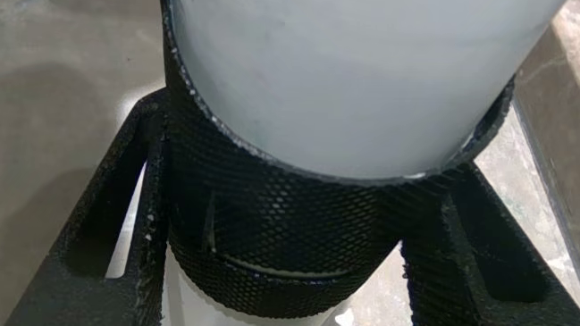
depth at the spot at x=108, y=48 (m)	0.318
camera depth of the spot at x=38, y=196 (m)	0.264
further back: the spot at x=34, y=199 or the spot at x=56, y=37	spot at x=56, y=37
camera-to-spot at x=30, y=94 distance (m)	0.291
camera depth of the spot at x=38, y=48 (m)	0.307
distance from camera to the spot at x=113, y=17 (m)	0.330
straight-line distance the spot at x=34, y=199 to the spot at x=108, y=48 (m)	0.101
